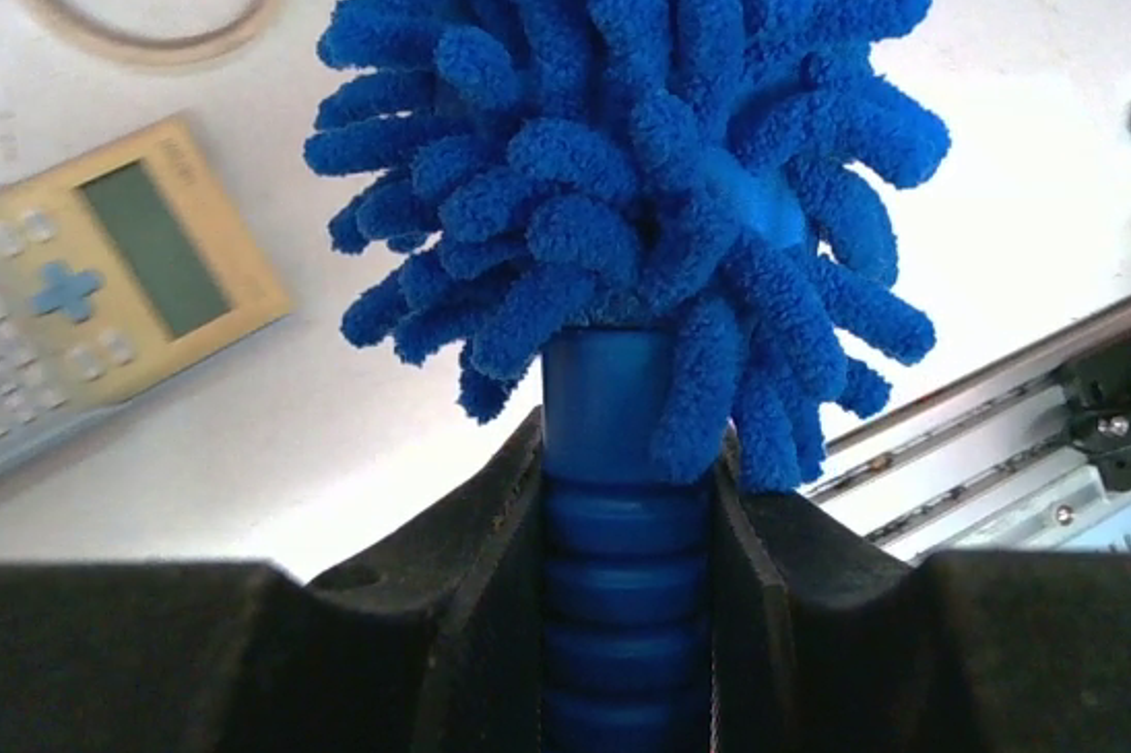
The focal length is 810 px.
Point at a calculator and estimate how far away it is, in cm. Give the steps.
Position in the image: (124, 269)
Opposite edges: (22, 182), (135, 395)
Apparent span = √((135 − 22)² + (395 − 182)²) = 241 px
True span ≈ 7.8 cm
Distance from the camera = focal length × true span ÷ apparent span = 810 × 7.8 ÷ 241 = 26.2 cm
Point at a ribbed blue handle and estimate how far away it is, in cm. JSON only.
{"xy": [628, 675], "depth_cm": 10.2}
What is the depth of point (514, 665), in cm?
8.3
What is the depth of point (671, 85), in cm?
9.9
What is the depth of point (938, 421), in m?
0.379
